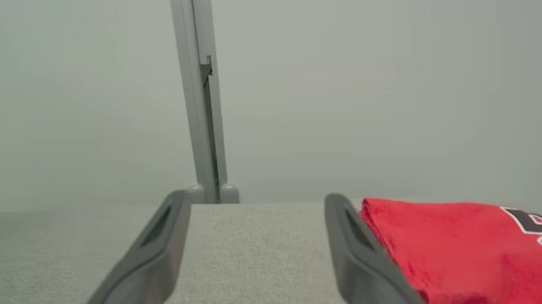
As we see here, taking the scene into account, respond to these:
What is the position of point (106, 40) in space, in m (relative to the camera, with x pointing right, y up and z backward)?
(-0.289, 0.195, -0.607)

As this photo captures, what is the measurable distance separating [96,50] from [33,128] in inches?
8.61

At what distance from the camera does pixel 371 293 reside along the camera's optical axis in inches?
2.85

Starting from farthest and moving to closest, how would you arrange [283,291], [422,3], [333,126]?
[333,126], [422,3], [283,291]

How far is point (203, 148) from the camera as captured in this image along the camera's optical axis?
2.243 feet

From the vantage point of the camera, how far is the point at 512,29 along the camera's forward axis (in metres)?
0.584

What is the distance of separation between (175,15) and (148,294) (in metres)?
0.599

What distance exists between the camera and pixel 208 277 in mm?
283

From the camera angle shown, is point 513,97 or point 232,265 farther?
point 513,97

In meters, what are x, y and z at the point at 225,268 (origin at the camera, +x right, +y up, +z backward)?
(-0.040, -0.104, -0.296)

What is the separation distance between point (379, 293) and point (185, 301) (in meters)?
0.226

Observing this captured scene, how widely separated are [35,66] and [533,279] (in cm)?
77.2

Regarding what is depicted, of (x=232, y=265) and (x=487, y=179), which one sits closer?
(x=232, y=265)

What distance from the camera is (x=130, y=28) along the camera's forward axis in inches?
23.58

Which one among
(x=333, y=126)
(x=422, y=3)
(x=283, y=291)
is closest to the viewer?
(x=283, y=291)

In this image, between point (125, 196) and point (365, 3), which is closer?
point (365, 3)

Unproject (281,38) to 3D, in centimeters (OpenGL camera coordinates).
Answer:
(1.8, 19.2, -60.3)

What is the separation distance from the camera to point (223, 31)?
0.601 m

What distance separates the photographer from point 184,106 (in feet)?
2.132

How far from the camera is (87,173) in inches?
27.68

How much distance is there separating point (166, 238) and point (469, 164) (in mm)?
727

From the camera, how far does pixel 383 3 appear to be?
57.8 centimetres

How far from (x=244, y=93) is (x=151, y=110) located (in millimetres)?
179
